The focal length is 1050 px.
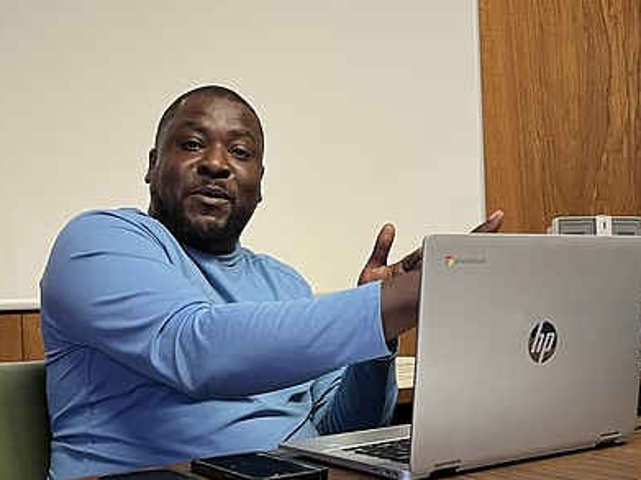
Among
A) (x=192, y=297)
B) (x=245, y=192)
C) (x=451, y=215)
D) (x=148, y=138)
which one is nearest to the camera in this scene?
(x=192, y=297)

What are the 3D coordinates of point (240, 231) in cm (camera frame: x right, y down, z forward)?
(-14, -1, 181)

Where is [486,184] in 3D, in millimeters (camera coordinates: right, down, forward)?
(505, -169, 3174)

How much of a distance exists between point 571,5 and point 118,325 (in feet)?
8.32

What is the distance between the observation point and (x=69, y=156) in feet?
7.82

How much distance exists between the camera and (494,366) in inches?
44.6

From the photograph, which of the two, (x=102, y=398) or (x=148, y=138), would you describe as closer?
(x=102, y=398)

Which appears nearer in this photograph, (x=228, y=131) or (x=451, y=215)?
(x=228, y=131)

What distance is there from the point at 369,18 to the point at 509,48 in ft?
1.86

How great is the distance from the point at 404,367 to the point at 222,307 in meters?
1.27

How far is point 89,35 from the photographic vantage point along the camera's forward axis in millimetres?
2445

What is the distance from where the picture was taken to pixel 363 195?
113 inches

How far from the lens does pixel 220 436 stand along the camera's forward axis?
1443 millimetres

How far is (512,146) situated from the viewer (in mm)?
3266

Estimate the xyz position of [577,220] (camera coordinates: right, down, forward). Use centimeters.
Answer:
(77, -6, 310)

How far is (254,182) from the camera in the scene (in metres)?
1.78

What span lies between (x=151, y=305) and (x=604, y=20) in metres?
2.64

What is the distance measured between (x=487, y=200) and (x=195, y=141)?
159cm

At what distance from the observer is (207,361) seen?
125 centimetres

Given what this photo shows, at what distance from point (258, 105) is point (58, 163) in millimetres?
554

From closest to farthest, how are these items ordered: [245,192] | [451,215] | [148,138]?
[245,192], [148,138], [451,215]

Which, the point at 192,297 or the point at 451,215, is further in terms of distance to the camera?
the point at 451,215

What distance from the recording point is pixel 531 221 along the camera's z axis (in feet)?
10.7
